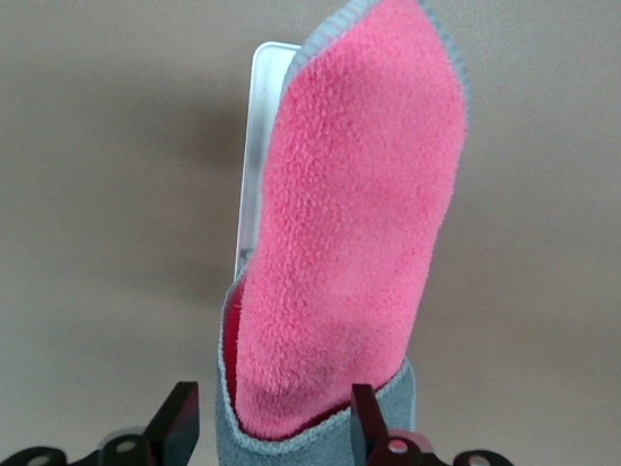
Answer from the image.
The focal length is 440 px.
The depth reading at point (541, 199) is 26.6 cm.
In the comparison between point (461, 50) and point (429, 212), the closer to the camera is point (429, 212).
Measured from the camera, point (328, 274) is 14.7 cm away.
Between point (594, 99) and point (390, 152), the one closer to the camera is point (390, 152).
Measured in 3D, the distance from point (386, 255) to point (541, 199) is 16.0 cm.
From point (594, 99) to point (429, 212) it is 16.1 cm.
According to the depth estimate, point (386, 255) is 15.5 cm from the camera.
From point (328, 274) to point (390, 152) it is 4.4 cm.
